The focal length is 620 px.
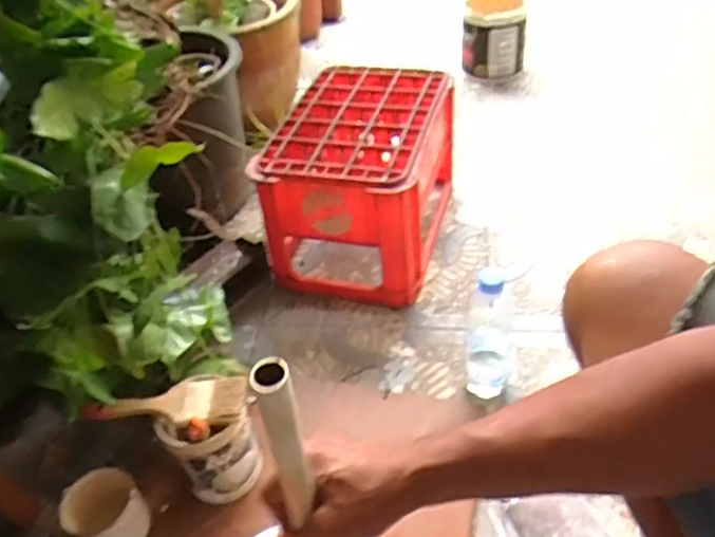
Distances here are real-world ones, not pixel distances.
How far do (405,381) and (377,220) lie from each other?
0.25 meters

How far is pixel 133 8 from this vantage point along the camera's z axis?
101.2 cm

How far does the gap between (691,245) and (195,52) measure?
0.97 metres

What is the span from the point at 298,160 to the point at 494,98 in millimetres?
838

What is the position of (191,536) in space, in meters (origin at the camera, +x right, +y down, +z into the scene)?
(-0.214, 0.345, 0.802)

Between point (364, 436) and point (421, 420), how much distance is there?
88mm

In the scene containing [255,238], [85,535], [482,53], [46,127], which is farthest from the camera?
[482,53]

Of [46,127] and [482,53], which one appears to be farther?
[482,53]

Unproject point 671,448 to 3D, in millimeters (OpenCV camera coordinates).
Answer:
(190, 109, 377)

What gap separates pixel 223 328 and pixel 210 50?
1.937 ft

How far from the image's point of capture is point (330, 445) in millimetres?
886

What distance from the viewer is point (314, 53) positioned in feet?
6.26

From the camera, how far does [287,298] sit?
111.5 centimetres

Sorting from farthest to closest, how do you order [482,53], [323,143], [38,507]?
1. [482,53]
2. [323,143]
3. [38,507]

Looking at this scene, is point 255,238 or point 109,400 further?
point 255,238

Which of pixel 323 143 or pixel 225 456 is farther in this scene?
pixel 323 143

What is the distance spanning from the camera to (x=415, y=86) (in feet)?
3.74

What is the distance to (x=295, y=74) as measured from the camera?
1.52 metres

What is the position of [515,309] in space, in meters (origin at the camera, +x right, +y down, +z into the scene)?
(0.265, 0.068, 1.041)

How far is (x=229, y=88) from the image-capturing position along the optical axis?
1.26 meters

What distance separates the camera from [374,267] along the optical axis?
115.0cm

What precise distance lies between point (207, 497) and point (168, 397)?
6.05 inches

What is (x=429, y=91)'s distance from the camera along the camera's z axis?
3.680 feet
